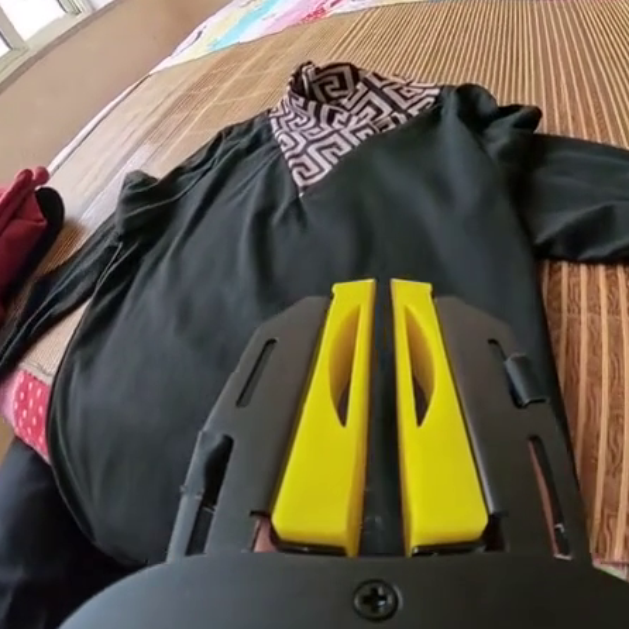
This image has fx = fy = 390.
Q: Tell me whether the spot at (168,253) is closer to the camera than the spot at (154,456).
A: nope
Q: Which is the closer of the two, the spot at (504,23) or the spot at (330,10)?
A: The spot at (504,23), I think.
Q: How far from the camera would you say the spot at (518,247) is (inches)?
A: About 9.3 inches.
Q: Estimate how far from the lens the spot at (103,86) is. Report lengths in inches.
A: Close to 54.7 inches.
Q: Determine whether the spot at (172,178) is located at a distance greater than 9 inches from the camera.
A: yep
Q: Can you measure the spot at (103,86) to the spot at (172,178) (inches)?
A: ~54.5 inches
